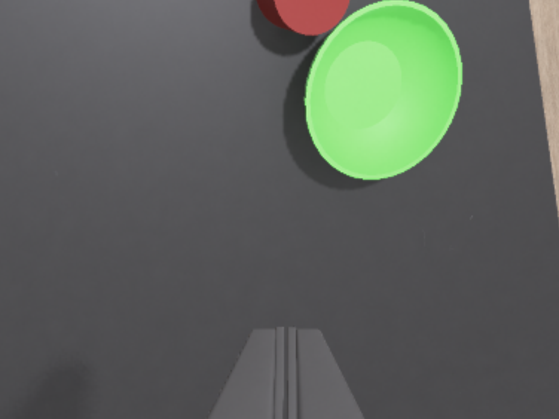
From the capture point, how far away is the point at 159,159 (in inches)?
14.33

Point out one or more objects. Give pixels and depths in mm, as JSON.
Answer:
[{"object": "bowl", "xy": [382, 89], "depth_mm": 394}]

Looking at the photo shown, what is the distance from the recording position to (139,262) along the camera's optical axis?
0.386m

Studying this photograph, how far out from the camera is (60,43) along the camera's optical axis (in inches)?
12.63

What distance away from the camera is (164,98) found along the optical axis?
1.151ft

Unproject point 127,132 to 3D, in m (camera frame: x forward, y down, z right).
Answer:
(0.351, -0.048, -0.097)

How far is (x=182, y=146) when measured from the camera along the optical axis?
366mm

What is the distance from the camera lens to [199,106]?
1.180ft

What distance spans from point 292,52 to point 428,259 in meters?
0.221

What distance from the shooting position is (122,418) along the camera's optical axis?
1.420ft

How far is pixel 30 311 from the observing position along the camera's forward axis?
37.4cm

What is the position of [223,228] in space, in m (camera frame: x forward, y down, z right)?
(0.398, 0.014, -0.041)
